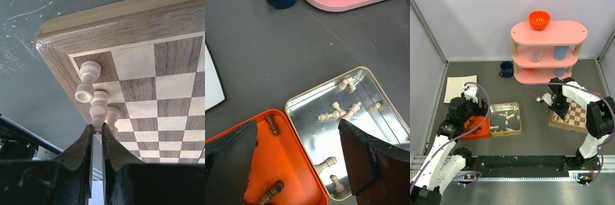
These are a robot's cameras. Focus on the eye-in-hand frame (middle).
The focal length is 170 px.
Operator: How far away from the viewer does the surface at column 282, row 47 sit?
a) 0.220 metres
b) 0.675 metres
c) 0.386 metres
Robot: c
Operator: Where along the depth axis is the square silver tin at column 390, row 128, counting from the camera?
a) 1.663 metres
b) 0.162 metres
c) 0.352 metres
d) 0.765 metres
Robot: c
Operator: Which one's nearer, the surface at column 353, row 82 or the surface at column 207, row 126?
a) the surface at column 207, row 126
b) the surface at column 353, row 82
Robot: a
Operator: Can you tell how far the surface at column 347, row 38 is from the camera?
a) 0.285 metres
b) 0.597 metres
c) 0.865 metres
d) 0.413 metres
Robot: d
